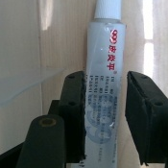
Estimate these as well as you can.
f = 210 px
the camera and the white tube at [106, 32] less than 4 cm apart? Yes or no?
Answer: No
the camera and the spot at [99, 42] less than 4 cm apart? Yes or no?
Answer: No
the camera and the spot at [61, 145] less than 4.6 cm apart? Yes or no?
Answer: No
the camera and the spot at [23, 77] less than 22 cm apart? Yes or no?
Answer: Yes
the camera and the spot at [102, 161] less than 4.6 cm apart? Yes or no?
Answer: No
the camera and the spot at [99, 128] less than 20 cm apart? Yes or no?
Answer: Yes
